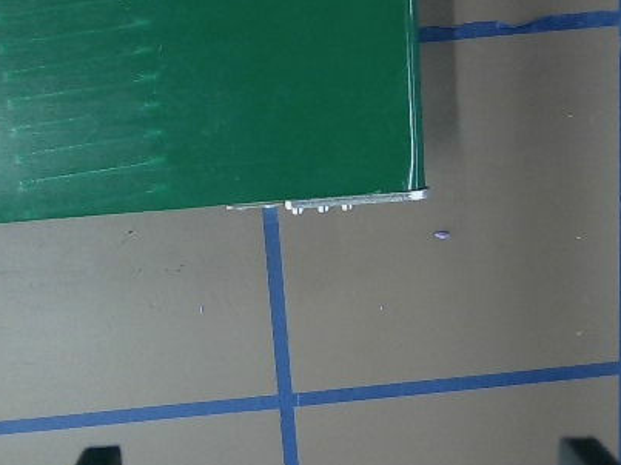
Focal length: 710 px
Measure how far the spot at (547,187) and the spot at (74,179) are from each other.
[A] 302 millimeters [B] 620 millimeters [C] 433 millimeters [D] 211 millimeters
[A]
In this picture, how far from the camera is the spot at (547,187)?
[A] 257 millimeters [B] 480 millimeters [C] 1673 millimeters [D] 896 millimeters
[B]
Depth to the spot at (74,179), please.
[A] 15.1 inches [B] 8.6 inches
[A]
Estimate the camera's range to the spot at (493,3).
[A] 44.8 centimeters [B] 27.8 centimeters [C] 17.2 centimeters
[A]
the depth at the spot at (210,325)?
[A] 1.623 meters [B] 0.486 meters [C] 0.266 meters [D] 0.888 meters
[B]
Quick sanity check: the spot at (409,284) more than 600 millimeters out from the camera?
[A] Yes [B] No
[B]
